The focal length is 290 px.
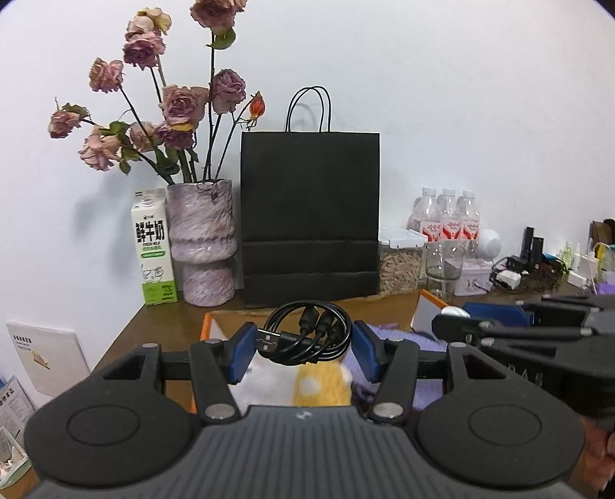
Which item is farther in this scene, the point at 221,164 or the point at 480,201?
the point at 480,201

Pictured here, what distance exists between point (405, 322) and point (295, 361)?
13.93 inches

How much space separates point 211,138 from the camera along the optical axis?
16.97 inches

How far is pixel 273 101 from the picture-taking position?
1.808ft

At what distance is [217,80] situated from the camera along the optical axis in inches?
14.47

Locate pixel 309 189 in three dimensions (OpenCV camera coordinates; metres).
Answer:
(0.007, -0.121, 0.507)

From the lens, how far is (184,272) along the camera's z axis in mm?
538

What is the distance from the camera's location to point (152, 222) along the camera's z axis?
0.50 m

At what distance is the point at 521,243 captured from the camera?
0.72 metres

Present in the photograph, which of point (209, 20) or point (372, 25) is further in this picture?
point (372, 25)

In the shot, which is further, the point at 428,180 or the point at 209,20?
the point at 428,180

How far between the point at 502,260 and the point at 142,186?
98.1 centimetres

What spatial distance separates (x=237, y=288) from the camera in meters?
0.61

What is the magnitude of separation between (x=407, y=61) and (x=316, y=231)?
48.1 cm

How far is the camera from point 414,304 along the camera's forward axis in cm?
44.3

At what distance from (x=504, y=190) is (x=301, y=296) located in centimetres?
64.5

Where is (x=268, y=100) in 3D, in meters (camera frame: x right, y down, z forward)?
(-0.079, -0.337, 0.550)
